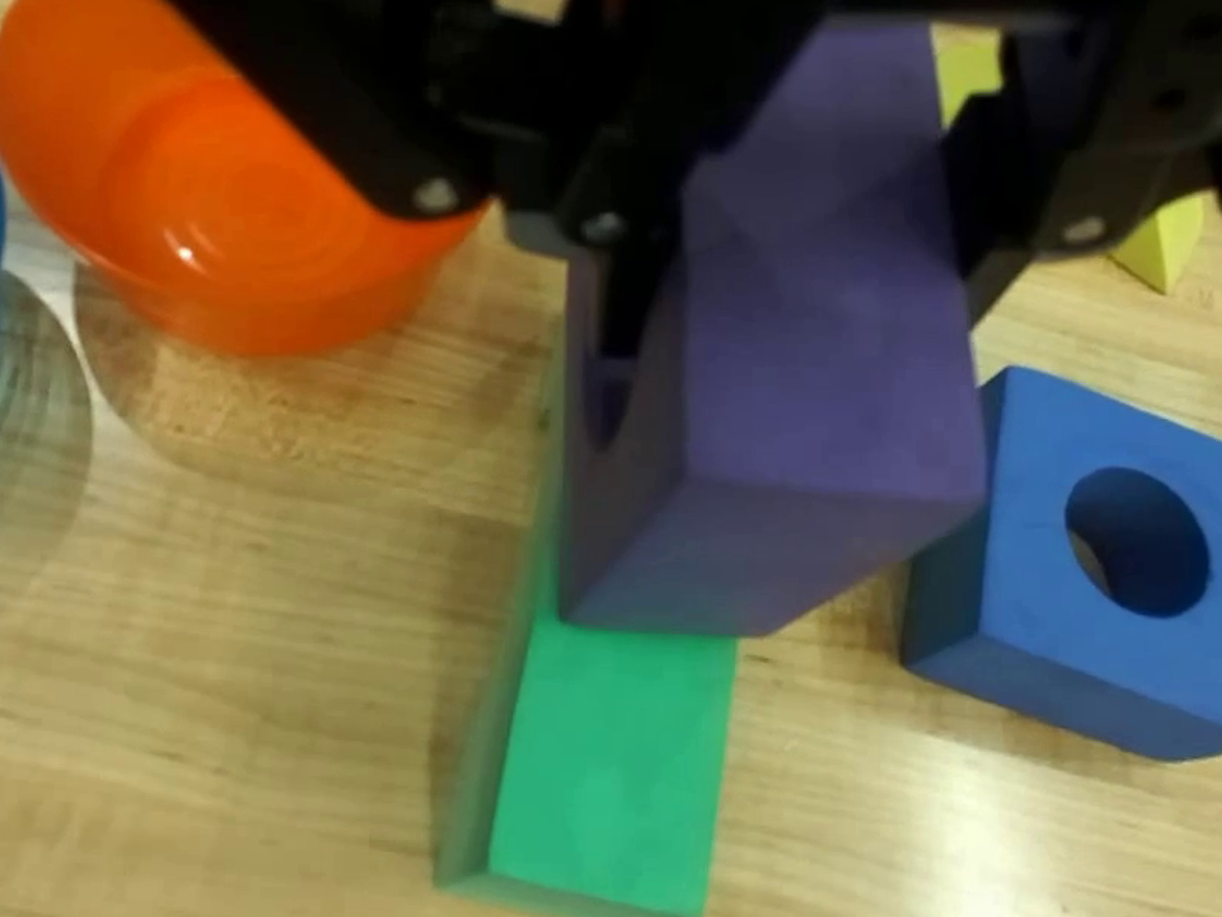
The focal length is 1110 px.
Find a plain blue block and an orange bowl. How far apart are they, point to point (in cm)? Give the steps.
Plain blue block: pixel (1139, 663), depth ≈ 28.4 cm
Orange bowl: pixel (165, 171), depth ≈ 33.7 cm
Gap in the image plane ≈ 30.1 cm
Depth gap = 33.7 - 28.4 = 5.3 cm
Straight-line distance = √(gap in the image plane² + depth gap²) = √(30.1² + 5.3²) = 30.6 cm
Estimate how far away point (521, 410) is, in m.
0.326
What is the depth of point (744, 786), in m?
0.285
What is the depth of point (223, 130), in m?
0.349
